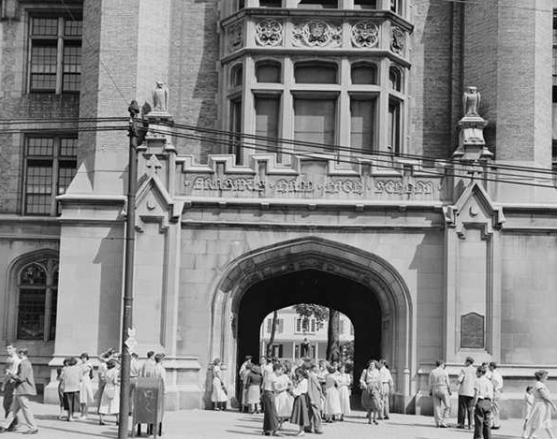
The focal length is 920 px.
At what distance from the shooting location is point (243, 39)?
85.4 feet

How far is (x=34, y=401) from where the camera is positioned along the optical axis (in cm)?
2471

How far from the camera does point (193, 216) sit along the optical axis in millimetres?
23564

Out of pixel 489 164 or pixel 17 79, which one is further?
pixel 17 79

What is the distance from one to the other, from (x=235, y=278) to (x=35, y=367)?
742 cm

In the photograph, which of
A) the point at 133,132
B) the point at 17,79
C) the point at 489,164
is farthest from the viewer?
the point at 17,79

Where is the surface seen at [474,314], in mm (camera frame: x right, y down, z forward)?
(4903, 2393, 22963)

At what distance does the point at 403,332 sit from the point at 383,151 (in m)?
5.14

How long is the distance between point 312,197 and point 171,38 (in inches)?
275

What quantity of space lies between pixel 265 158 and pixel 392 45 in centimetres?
562

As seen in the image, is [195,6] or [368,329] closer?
[195,6]

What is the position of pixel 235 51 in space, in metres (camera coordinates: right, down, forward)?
(-1.24, -4.85, 26.45)

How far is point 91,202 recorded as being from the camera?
2399cm

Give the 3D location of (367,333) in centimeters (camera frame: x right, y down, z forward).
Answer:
(316, 406, 3260)

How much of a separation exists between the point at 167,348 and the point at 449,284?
7.27 meters

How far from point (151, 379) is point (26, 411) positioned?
2499 mm

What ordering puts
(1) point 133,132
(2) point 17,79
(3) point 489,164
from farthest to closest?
(2) point 17,79 > (3) point 489,164 > (1) point 133,132

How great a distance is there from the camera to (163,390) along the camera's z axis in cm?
1830

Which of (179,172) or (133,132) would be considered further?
(179,172)

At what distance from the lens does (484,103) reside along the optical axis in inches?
1001

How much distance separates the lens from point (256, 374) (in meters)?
23.7

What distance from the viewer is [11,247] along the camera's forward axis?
1108 inches

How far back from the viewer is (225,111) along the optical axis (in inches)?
1044
